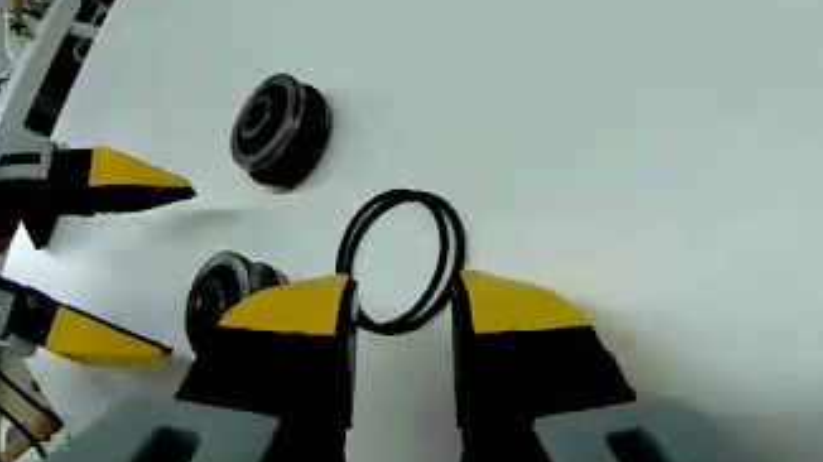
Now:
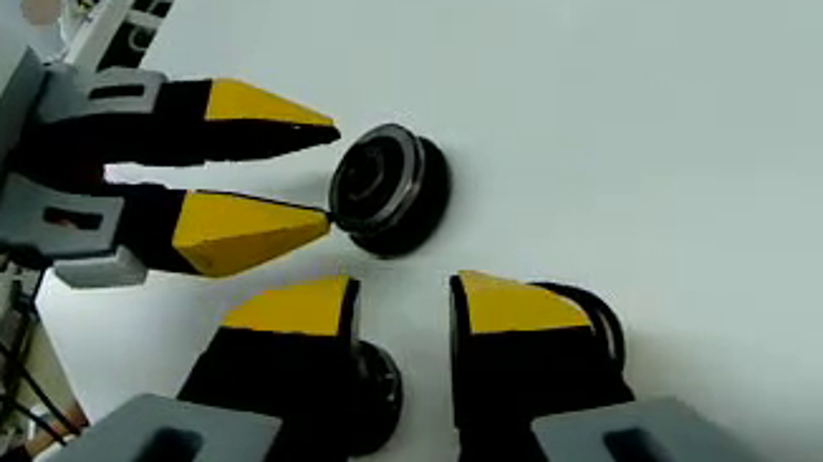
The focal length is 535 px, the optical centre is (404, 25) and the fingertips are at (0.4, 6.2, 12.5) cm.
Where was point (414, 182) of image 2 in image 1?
[295, 118]
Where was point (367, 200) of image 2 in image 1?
[255, 137]
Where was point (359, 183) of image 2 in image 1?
[251, 123]
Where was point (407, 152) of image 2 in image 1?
[290, 95]
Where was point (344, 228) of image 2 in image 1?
[240, 164]
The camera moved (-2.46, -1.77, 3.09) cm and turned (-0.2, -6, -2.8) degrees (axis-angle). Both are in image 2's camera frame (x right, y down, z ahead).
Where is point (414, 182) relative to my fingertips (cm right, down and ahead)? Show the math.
In image 1: (295, 118)
Lens distortion: small
With the camera's turn undone = (295, 118) rotated by (0.2, 6, 2.8) degrees = (348, 111)
Disparity in y = 111 − 182 = -71 px
Pixels from centre = 111 − 25 = 86 px
Depth = (focal length × move down − pixels from centre × move ahead) / disparity = (535 × (-1.77) − 86 × 3.09) / (-71) = (-946.95 − 265.74) / (-71) = -1212.69 / (-71) = 17.1 cm
Right of the camera = (x − centre x) × depth / focal length = (414 − 404) × 17.1 / 535 = 0.3 cm
Down from the camera = (y − centre y) × depth / focal length = (182 − 25) × 17.1 / 535 = 5.0 cm
From the fingertips = (right, down, depth) − fingertips = (0.3, 5.0, 17.1) − (0.4, 6.2, 12.5) = (-0.1, -1.2, 4.6) cm
If I closed now, would that point be between the fingertips? no
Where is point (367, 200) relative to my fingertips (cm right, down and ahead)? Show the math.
In image 1: (255, 137)
Lens distortion: small
With the camera's turn undone = (255, 137) rotated by (0.2, 6, 2.8) degrees = (309, 127)
Disparity in y = 127 − 200 = -73 px
Pixels from centre = 127 − 25 = 102 px
Depth = (focal length × move down − pixels from centre × move ahead) / disparity = (535 × (-1.77) − 102 × 3.09) / (-73) = (-946.95 − 315.18) / (-73) = -1262.13 / (-73) = 17.3 cm
Right of the camera ≈ -1.2 cm
Down from the camera ≈ 5.9 cm
From the fingertips = (right, down, depth) − fingertips = (-1.2, 5.9, 17.3) − (0.4, 6.2, 12.5) = (-1.6, -0.3, 4.8) cm
If I closed now, would that point be between the fingertips? no
